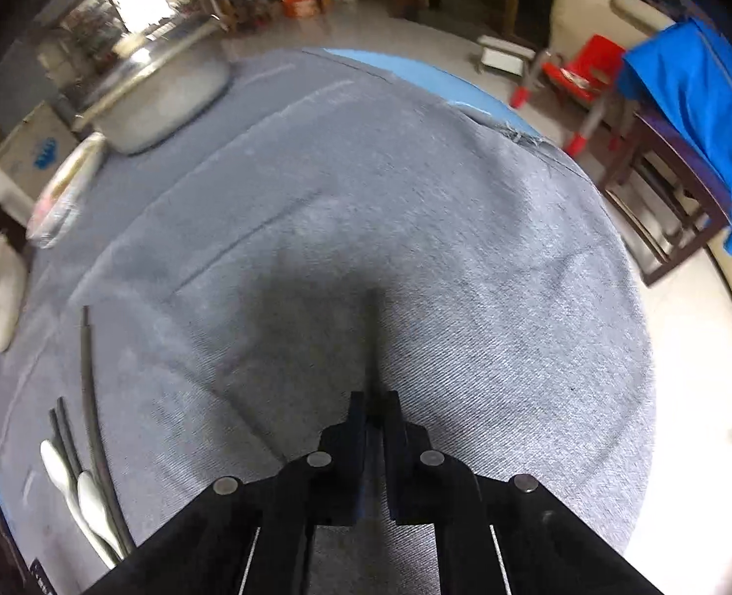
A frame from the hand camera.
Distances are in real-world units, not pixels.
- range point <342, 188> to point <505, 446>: 17.1 cm
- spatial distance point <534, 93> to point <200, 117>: 166.2 cm
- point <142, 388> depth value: 14.7 cm
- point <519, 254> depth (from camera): 15.3 cm
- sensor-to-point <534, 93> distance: 114.7 cm
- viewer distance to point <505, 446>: 11.7 cm
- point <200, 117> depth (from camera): 24.3 cm
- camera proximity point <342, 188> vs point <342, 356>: point <342, 356>
